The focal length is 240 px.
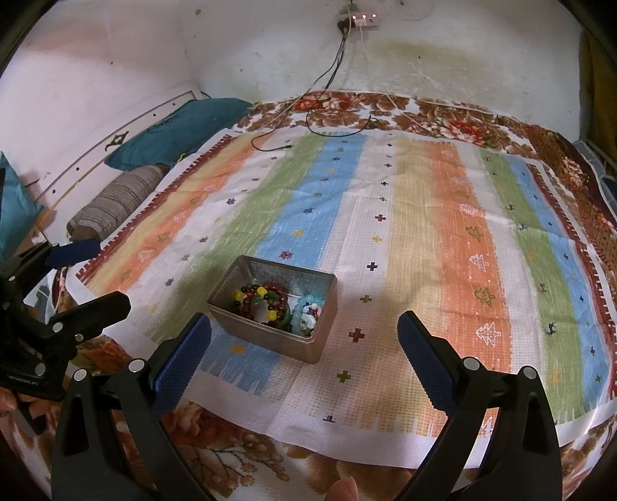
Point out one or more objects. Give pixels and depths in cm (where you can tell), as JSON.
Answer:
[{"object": "tin", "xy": [304, 348], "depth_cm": 23.5}, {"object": "bracelet", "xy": [266, 298]}]

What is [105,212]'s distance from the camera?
0.54 m

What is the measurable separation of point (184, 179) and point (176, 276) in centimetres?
44.6

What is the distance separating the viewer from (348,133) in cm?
73.5

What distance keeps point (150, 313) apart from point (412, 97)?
44.72 inches

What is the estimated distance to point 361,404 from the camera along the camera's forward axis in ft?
0.70

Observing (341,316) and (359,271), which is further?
(359,271)

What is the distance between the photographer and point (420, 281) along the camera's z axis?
321 millimetres

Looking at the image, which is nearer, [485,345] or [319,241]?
[485,345]

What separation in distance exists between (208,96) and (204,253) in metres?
1.22

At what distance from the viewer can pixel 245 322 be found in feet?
0.81

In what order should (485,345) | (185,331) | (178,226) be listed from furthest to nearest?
(178,226)
(485,345)
(185,331)

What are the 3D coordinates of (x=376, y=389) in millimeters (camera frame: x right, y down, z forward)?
(76, 152, 223)

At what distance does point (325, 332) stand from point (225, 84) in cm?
136.0

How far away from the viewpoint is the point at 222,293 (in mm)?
295

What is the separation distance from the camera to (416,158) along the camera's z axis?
1.863 ft

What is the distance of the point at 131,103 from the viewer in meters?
0.74

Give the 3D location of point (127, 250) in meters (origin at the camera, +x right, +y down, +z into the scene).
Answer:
(-0.441, -0.003, 0.460)
